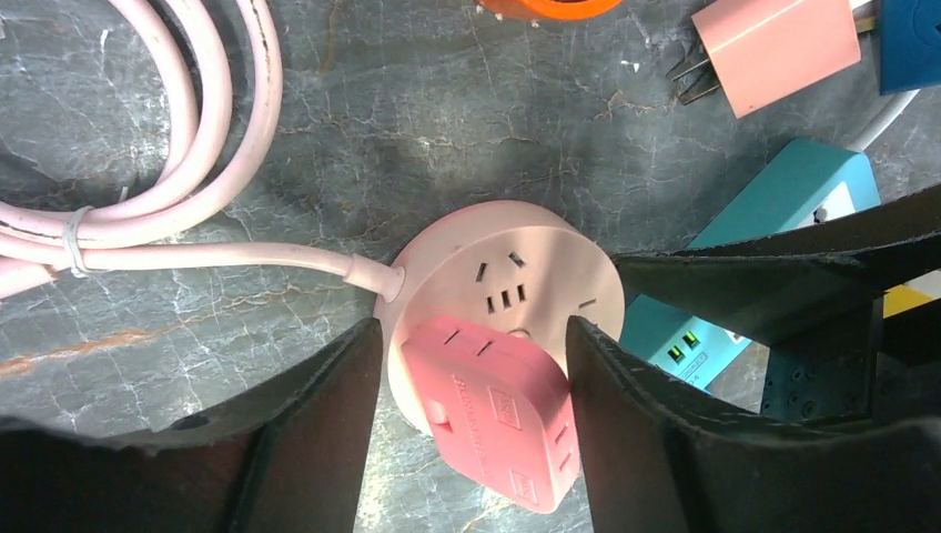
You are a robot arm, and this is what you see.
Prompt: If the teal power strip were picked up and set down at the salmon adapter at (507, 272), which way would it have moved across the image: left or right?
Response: Left.

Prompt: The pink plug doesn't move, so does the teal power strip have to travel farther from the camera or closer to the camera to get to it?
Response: Closer.

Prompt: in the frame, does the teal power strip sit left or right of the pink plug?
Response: Right.

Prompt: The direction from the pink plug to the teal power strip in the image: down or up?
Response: Up.

